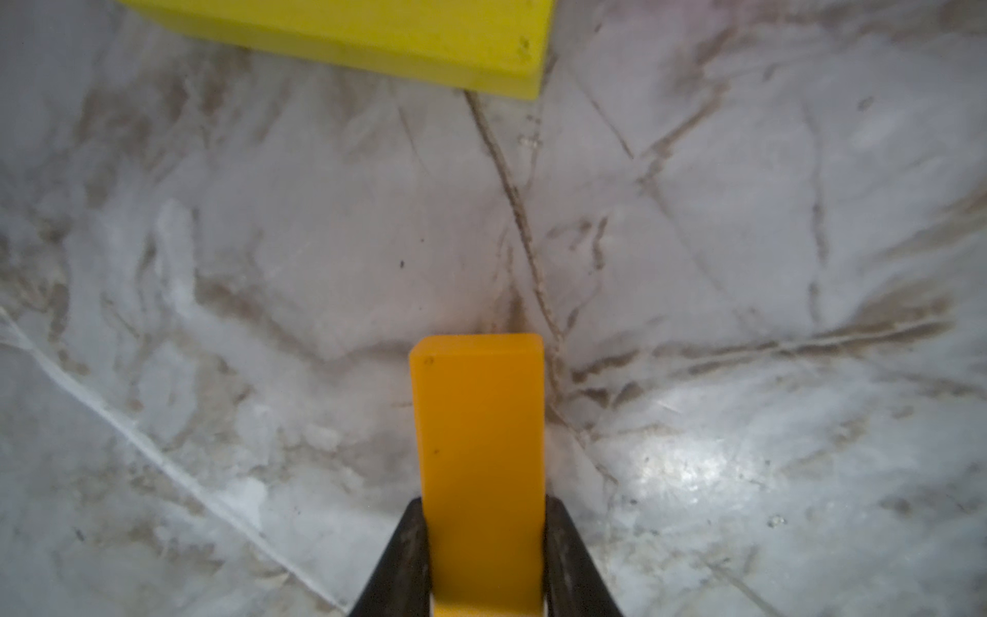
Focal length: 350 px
[request] Give the horizontal offset in the image from the fingertips to the yellow block located at (346, 31). Answer in inches.
[reply] I'd say 1 inch left.
[request] What's the remaining forward stroke to the yellow block located at (346, 31)? Answer in inches.
[reply] 1 inch more.
[request] Guess how far the amber block located at (481, 439) is from the lens. Answer in inches.
[reply] It's about 3 inches away.
[request] vertical offset, wrist-cam image, gripper line to the yellow block located at (346, 31)
Answer in inches.
[reply] Just 4 inches up.
